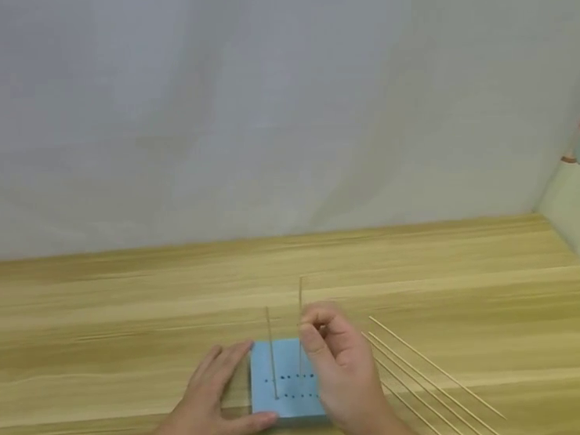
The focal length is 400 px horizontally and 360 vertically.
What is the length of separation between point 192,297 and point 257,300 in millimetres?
100

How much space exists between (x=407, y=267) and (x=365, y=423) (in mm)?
329

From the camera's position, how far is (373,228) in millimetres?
687

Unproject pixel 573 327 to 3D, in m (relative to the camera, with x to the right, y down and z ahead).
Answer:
(0.375, 0.161, 0.549)

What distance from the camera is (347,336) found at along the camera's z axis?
1.195ft

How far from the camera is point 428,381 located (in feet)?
1.665

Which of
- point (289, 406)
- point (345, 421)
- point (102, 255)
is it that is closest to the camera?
point (345, 421)

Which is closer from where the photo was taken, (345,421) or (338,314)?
(345,421)

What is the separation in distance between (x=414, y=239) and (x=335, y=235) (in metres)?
0.128

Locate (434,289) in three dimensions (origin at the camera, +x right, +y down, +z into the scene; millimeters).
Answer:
(209, 115, 591)

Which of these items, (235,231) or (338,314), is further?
(235,231)

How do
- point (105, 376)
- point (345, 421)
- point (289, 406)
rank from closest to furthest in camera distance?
point (345, 421), point (289, 406), point (105, 376)

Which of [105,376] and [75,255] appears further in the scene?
[75,255]

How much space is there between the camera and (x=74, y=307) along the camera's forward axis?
1.968 ft

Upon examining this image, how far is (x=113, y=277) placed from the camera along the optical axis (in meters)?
0.637

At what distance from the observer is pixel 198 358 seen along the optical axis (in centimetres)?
53.0

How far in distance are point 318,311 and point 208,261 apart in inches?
12.28

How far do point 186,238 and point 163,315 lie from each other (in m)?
0.158

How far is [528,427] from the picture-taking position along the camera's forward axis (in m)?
0.460

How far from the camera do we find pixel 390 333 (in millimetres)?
549

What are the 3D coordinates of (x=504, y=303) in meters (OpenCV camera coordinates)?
(0.298, 0.134, 0.574)

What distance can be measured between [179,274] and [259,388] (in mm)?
254

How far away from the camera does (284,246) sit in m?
0.668
